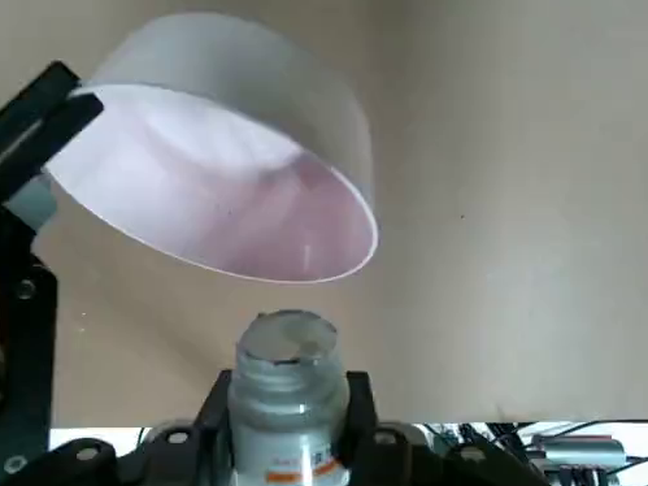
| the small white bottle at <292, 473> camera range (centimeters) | 12.5 |
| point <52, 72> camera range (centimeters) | 17.6 |
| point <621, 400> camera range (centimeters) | 59.6 |
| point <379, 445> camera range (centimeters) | 10.6 |
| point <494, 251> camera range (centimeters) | 49.0 |
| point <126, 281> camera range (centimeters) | 53.3 |
